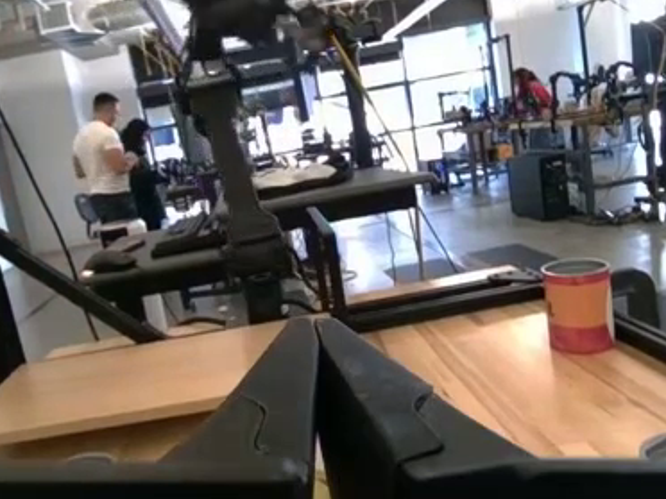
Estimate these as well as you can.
What's the distance to pixel (503, 65) from the camera position? I need it in m. Reply in plain English.
It's 5.42 m away.
Estimate the distance from the camera to pixel (391, 174). I need it in m. Reply in plain English.
About 1.32 m from the camera.
What's the camera depth reading for pixel (49, 86)? I need it in m. Reply in plain English.
Somewhere near 5.02 m.
